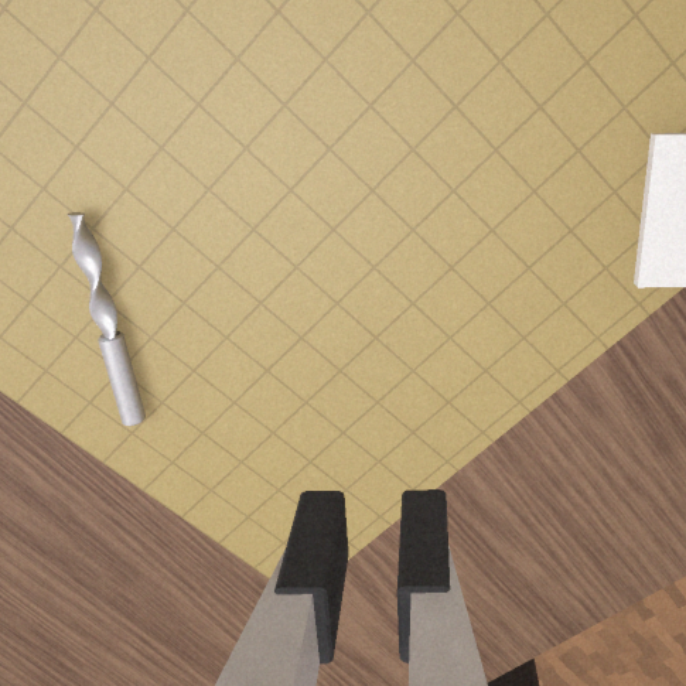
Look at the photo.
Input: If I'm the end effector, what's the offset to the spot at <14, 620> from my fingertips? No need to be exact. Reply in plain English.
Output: The move is 0.22 meters to the left, 0.22 meters down and 0.18 meters forward.
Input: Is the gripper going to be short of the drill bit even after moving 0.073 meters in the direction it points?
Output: yep
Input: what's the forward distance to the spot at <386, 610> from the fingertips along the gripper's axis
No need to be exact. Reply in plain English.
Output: The spot at <386, 610>: 0.18 meters.
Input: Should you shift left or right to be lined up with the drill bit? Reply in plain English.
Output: Left for the drill bit.
